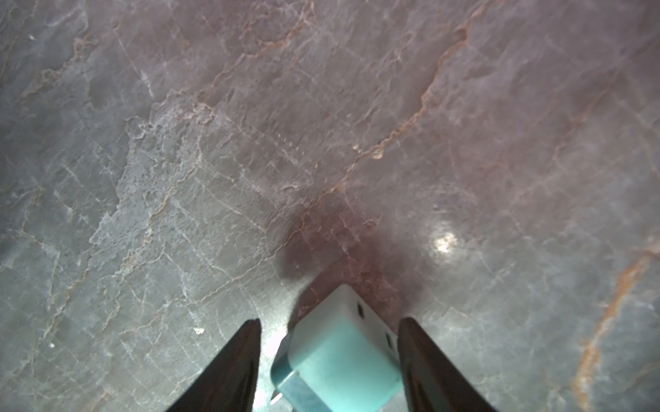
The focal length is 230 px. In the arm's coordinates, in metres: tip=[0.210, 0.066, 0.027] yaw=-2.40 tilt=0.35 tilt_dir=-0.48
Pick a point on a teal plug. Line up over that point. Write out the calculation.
Teal plug: at (339, 359)
Spot straight below the gripper: (327, 333)
Error right in the picture ≈ 0.006 m
Error up in the picture ≈ -0.003 m
Picture right, in the arm's axes = (cos(yaw), sin(yaw)) = (cos(-2.40), sin(-2.40)) = (-0.737, -0.675)
Picture up, in the arm's axes = (-sin(yaw), cos(yaw)) = (0.675, -0.737)
Move = error right · picture right + error up · picture up = 0.006 · (-0.737, -0.675) + (-0.003) · (0.675, -0.737) = (-0.006, -0.002) m
New position = tip + move = (0.210, 0.066) + (-0.006, -0.002) = (0.204, 0.064) m
Distance to move = √((-0.006)² + (-0.002)²) = 0.006 m
Lined up before moving (within 0.02 m)? 0.006 < 0.02, so yes
